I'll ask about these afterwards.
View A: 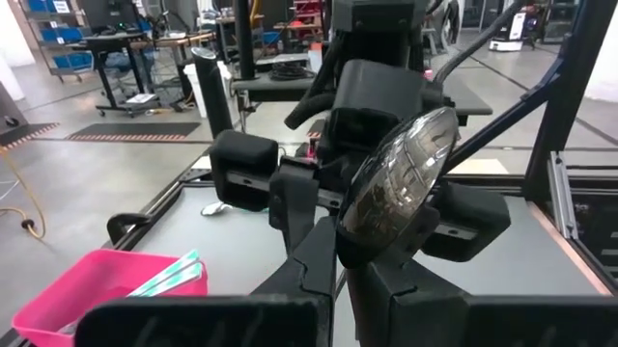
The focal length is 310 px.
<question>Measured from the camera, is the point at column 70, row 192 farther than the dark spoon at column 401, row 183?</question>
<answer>Yes.</answer>
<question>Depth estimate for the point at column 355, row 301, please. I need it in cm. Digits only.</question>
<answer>8.5</answer>
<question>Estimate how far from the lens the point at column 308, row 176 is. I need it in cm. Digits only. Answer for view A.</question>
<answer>19.7</answer>
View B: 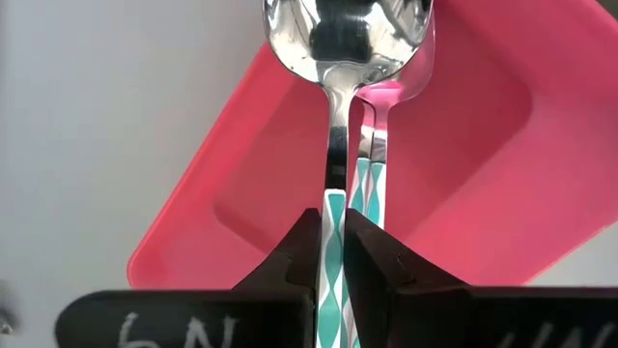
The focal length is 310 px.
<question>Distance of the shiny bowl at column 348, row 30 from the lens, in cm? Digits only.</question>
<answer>8.0</answer>
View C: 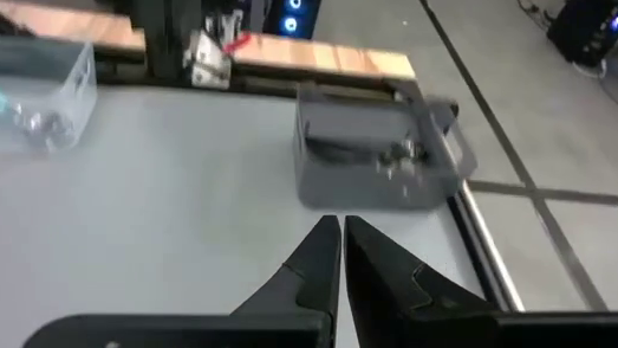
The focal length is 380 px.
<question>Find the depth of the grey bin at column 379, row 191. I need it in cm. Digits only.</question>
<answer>41.8</answer>
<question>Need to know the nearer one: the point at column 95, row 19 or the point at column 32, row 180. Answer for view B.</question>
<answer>point at column 95, row 19</answer>
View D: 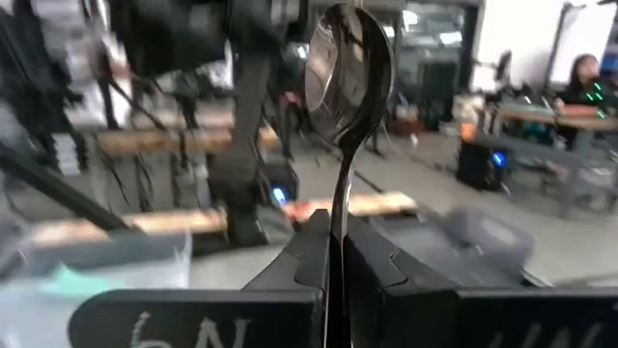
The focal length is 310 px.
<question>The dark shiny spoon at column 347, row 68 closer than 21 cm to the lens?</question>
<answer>Yes.</answer>
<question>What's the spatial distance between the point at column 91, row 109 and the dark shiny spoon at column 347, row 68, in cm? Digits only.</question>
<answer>168.2</answer>
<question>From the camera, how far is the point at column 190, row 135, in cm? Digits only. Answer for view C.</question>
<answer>47.7</answer>
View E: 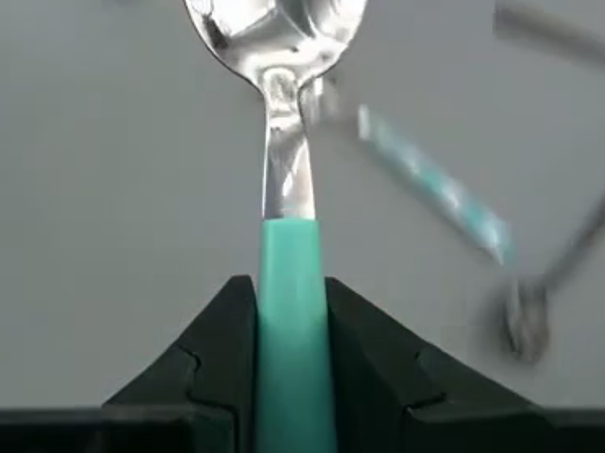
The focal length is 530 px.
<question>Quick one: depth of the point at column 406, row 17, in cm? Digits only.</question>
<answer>35.3</answer>
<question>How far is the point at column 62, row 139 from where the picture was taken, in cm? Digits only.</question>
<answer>28.1</answer>
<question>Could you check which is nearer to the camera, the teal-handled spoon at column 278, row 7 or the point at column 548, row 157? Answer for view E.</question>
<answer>teal-handled spoon at column 278, row 7</answer>
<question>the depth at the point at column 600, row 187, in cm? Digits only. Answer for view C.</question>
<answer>192.3</answer>
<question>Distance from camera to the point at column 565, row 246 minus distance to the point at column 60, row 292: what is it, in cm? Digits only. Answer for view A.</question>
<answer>8.8</answer>
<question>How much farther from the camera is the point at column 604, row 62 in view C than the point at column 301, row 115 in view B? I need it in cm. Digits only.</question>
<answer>271.9</answer>
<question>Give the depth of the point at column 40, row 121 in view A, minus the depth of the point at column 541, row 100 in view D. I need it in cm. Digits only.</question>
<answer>102.5</answer>
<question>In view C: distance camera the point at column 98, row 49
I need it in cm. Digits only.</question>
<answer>53.0</answer>
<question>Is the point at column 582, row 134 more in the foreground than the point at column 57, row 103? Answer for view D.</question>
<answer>No.</answer>
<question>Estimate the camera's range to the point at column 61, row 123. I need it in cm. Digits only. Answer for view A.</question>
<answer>403.0</answer>
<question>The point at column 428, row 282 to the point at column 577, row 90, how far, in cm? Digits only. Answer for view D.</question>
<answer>360.8</answer>
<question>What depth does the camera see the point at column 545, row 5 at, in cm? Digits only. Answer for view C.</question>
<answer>350.1</answer>
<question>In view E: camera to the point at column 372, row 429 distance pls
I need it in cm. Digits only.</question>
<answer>7.2</answer>
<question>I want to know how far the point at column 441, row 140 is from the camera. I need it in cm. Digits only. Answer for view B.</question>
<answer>16.8</answer>
